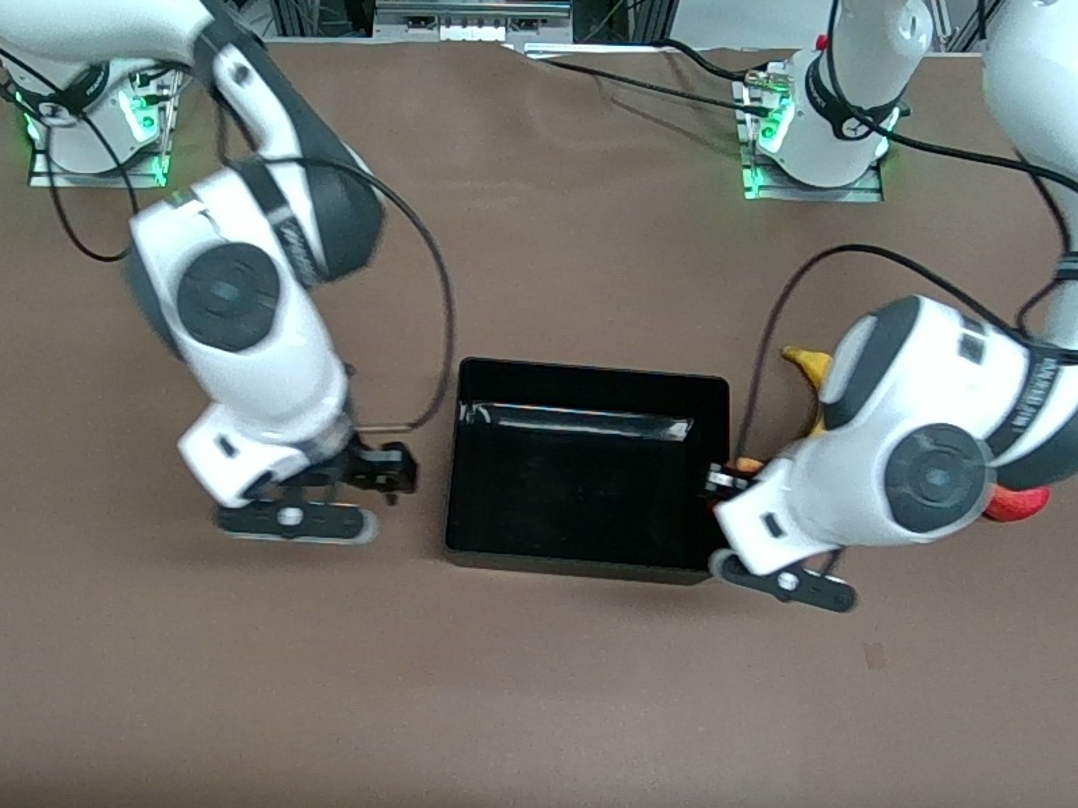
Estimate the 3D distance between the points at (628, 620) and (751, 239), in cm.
57.1
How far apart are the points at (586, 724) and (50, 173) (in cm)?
105.9
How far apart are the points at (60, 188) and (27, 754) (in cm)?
77.5
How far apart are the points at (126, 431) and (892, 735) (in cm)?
100.1
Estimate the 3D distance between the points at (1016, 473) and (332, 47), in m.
1.124
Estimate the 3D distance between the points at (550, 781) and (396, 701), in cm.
19.7
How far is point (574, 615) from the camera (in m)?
1.062
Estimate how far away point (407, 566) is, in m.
1.079
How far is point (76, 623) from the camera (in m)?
1.055
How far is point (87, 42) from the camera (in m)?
0.608
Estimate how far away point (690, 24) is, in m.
2.214
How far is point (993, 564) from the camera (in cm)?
108.2
